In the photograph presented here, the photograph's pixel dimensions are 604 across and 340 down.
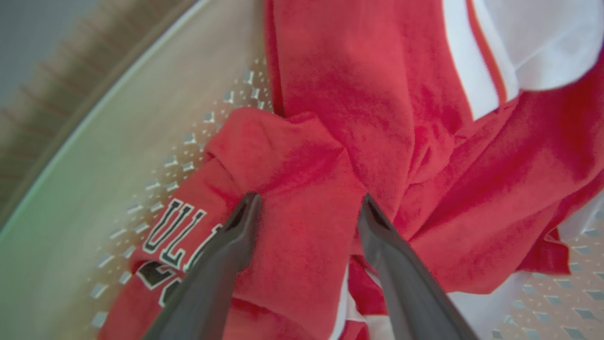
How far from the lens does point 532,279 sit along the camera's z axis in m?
0.144

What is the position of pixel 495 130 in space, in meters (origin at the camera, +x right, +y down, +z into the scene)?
(0.101, -0.026, 0.117)

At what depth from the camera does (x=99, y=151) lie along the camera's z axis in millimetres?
78

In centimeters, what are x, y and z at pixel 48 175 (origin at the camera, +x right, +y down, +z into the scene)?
(-7.9, -0.2, 6.8)

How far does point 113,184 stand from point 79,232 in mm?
22

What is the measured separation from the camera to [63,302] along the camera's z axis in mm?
83

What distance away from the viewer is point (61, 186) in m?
0.073

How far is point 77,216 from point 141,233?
2.4 centimetres

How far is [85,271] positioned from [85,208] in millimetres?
29

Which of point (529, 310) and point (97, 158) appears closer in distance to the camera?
point (97, 158)

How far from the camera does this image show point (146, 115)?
8.4cm

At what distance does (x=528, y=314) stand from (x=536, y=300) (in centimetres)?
1.1

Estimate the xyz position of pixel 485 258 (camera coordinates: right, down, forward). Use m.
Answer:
(0.112, 0.047, 0.136)

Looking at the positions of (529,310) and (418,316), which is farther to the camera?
(529,310)

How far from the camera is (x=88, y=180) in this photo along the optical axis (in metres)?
0.079

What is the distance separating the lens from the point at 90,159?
77 mm

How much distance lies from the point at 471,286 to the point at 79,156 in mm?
203

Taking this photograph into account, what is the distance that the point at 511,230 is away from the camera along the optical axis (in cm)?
13.5

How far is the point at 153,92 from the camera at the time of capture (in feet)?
0.267

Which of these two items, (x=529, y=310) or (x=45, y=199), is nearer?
(x=45, y=199)

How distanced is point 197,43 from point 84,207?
0.240ft
